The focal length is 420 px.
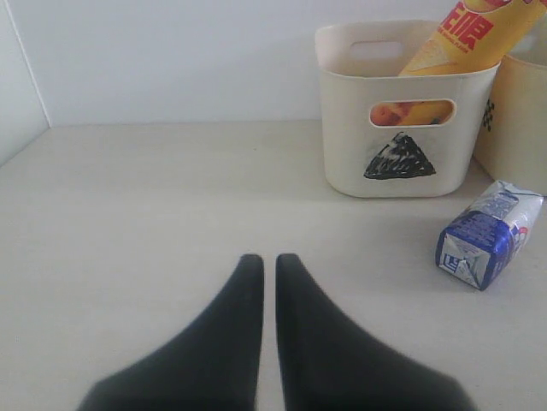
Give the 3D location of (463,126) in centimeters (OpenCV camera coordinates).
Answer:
(19.3, -6.0, 42.7)

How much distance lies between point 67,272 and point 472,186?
17.66 inches

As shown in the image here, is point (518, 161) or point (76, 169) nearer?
point (518, 161)

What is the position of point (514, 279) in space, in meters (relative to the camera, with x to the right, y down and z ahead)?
(0.210, 0.081, 0.369)

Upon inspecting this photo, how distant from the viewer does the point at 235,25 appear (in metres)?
0.615

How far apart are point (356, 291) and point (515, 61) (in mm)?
270

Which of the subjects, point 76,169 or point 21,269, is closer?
point 21,269

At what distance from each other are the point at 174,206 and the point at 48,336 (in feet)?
0.632

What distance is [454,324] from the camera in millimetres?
331

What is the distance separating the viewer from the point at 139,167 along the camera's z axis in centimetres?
58.4

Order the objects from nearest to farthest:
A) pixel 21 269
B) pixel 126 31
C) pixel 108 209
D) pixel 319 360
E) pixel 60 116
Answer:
pixel 319 360 < pixel 21 269 < pixel 108 209 < pixel 126 31 < pixel 60 116

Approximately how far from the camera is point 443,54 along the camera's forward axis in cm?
41.0

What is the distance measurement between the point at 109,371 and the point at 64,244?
181 mm

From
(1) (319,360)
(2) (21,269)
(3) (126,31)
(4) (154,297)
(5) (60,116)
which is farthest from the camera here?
(5) (60,116)

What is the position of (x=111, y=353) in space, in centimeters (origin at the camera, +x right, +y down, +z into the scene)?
(-12.4, 12.8, 32.8)

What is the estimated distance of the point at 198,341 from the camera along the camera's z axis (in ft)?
0.234

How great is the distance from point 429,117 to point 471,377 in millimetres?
243

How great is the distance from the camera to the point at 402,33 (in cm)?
59.9

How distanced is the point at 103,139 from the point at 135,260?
324mm

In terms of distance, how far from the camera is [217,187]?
0.529 meters

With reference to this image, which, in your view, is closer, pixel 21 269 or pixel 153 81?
pixel 21 269

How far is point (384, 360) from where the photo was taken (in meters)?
0.063

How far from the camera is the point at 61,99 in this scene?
69.5 centimetres
